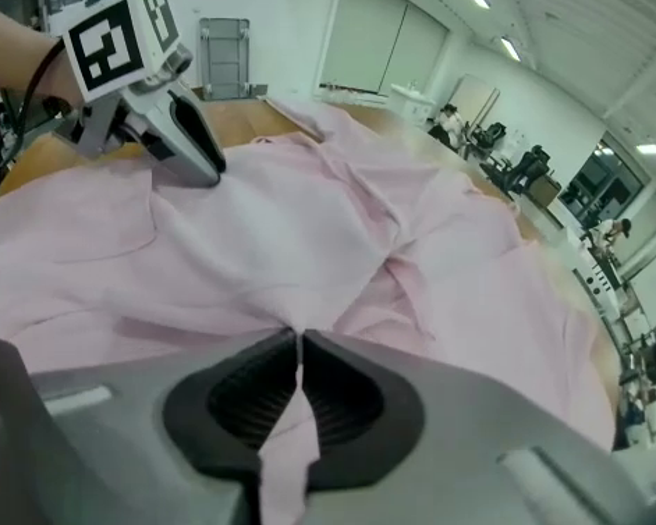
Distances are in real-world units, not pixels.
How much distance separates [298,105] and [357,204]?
343 mm

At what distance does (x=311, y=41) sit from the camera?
2114mm

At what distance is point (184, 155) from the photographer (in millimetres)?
143

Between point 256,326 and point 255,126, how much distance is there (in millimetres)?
338

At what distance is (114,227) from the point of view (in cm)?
13.0

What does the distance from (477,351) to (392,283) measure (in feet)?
0.32

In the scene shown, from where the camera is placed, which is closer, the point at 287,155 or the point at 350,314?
the point at 350,314

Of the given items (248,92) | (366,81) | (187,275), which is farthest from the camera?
(366,81)

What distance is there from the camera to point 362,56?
9.235ft

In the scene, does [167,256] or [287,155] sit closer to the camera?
[167,256]

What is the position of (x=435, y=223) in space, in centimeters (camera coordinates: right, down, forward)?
(13.5, -4.5, 24.8)

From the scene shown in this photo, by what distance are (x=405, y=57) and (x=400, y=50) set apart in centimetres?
26.5

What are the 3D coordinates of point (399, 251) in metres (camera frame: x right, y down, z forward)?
(0.068, -0.010, 0.199)

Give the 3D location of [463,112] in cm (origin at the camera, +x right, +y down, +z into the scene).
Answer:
(374.3, -377.6, 425.4)

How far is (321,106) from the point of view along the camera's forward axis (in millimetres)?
406

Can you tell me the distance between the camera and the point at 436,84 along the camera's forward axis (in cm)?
398.3

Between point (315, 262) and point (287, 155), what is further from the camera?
point (287, 155)

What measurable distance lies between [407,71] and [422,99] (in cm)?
139.8

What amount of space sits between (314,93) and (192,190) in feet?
13.03

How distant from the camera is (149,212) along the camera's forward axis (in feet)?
0.48

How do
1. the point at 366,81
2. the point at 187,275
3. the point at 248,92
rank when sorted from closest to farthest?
the point at 187,275 → the point at 248,92 → the point at 366,81

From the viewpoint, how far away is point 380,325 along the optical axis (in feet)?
0.52

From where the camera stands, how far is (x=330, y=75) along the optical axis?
2894mm
